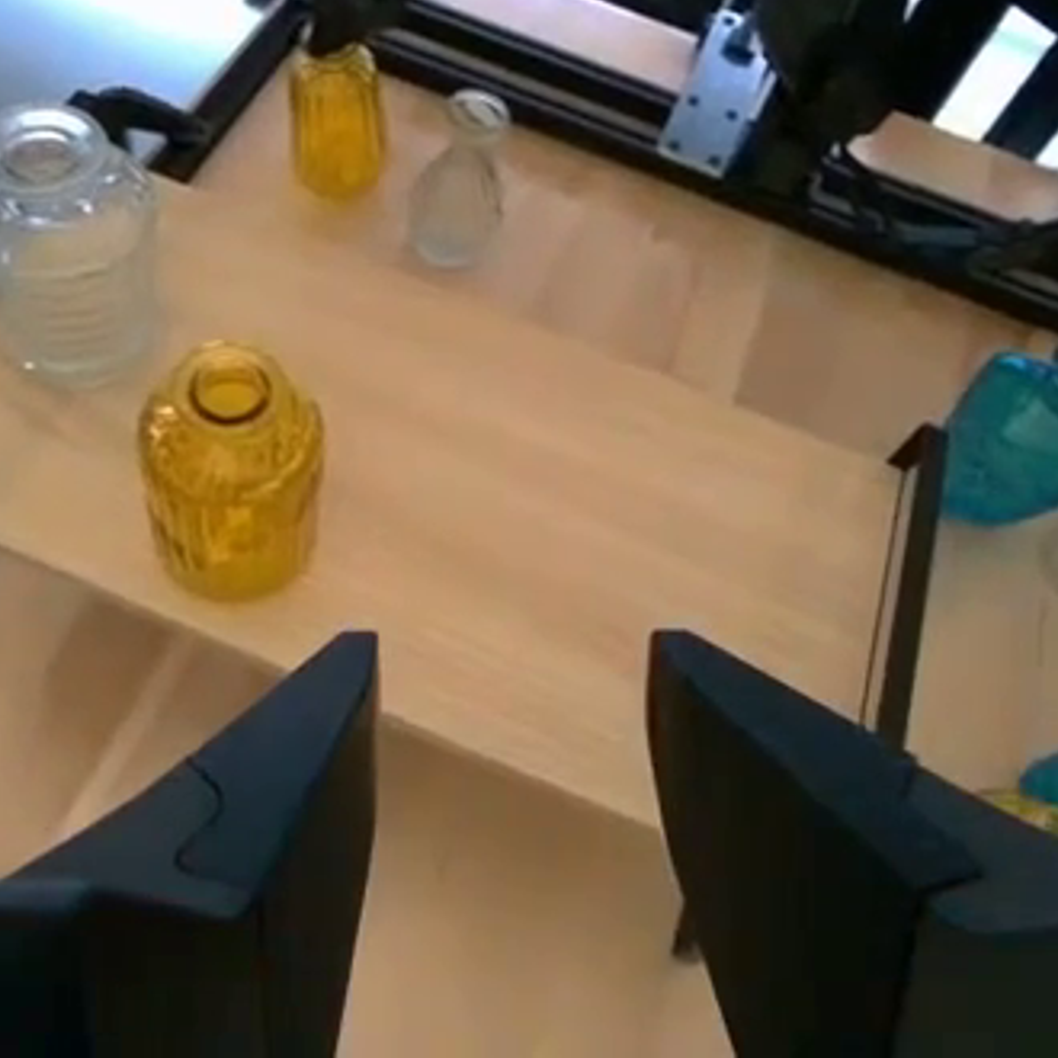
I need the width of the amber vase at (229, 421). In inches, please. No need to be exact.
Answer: Around 2 in across.
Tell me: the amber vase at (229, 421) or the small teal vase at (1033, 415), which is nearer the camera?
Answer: Looks like the amber vase.
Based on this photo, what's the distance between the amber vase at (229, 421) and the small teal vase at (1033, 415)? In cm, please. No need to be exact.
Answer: I get 46 cm.
